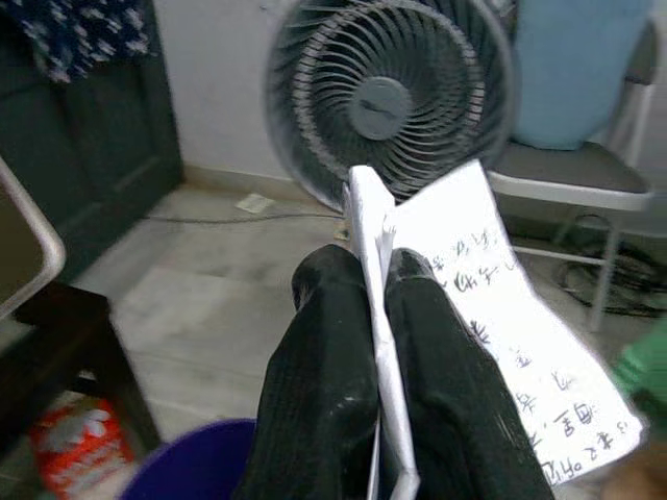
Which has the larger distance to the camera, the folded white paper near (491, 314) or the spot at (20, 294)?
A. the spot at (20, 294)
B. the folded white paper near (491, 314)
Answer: A
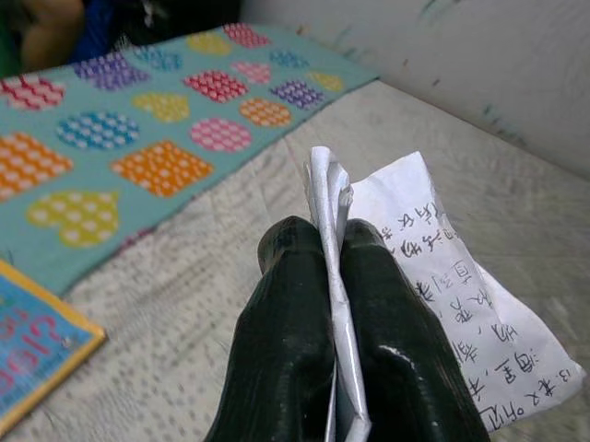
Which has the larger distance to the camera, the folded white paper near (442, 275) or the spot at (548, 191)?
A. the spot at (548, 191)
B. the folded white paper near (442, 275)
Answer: A
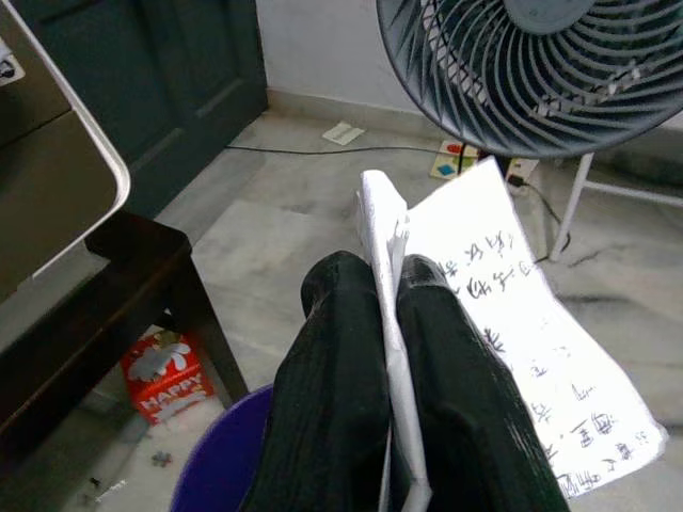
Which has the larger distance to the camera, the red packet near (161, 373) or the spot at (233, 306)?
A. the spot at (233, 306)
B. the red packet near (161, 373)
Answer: A
